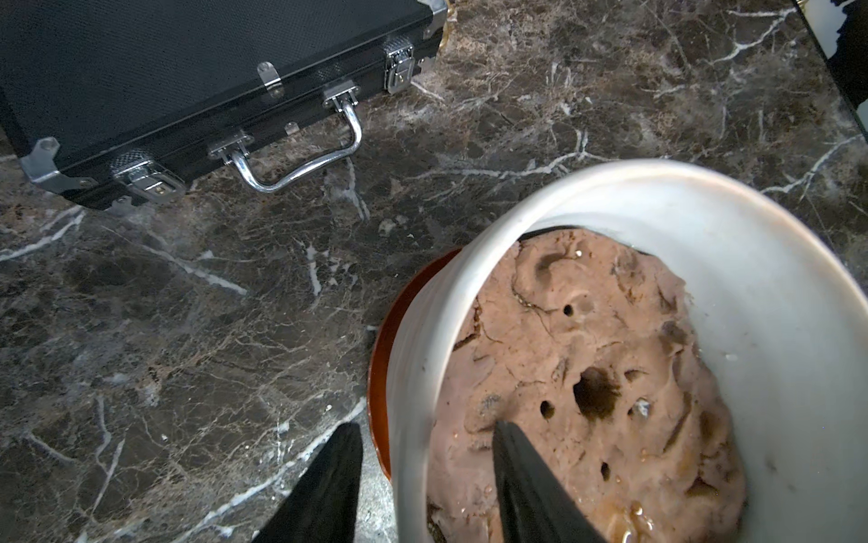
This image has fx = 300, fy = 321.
(1) How far would my fingertips travel in a straight line to get to the lumpy brown mound?
1) 4.3 inches
2) 8.9 inches
3) 2.1 inches
4) 18.4 inches
Solution: 1) 4.3 inches
(2) Which is the shorter reach from the fingertips, the flat black case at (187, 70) or the orange-brown saucer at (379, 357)?
1) the flat black case
2) the orange-brown saucer
Solution: 2) the orange-brown saucer
